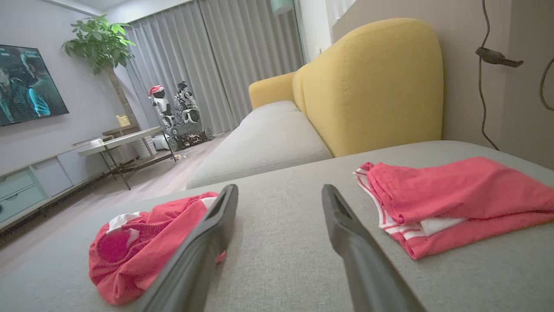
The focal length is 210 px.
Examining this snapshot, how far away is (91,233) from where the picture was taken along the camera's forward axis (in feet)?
1.536

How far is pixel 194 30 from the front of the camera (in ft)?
10.943

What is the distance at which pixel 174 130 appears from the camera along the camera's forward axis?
10.834 ft

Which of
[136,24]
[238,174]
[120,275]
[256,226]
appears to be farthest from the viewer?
[136,24]

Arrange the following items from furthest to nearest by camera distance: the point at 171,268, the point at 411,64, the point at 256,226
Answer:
1. the point at 411,64
2. the point at 256,226
3. the point at 171,268

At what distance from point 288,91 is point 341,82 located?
235.4cm

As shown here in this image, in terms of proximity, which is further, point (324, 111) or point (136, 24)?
point (136, 24)

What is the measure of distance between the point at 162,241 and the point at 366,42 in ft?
2.131

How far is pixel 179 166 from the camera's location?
2.372 m

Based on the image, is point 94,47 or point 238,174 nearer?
point 238,174

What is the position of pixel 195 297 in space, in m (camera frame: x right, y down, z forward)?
(-0.025, 0.038, 0.064)

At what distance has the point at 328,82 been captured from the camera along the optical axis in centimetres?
68.4

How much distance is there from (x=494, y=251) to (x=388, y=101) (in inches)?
19.10

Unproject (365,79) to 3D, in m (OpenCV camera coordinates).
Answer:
(0.239, -0.257, 0.582)

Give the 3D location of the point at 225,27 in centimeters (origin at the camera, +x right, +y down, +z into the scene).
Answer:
(-82.6, -231.1, 332.4)

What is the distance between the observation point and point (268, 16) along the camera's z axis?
327.5 cm

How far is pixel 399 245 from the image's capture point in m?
0.248

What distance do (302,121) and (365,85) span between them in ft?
2.182

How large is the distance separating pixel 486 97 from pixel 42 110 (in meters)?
3.344

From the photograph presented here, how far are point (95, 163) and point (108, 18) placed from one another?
2604 millimetres

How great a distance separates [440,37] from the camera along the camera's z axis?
570 millimetres

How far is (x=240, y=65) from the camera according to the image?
11.590 ft

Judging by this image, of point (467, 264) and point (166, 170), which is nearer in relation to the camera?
point (467, 264)
